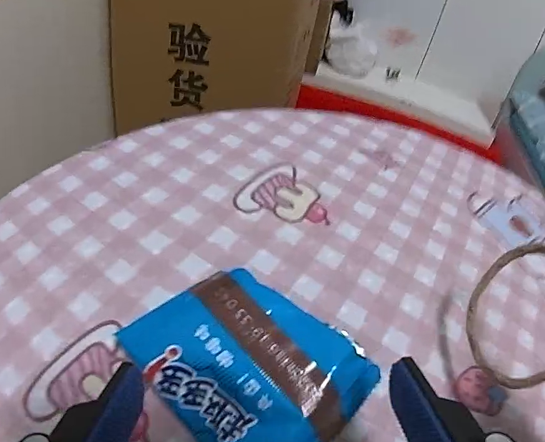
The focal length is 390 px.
The scene depth at the point at (181, 155) is 23.4 cm.
The camera is separated from the point at (543, 308) by 19.3 cm.
The estimated depth of the point at (343, 175) from the camera is 24.5 cm.
The point at (456, 232) lies at roughly 22.7 cm from the camera.
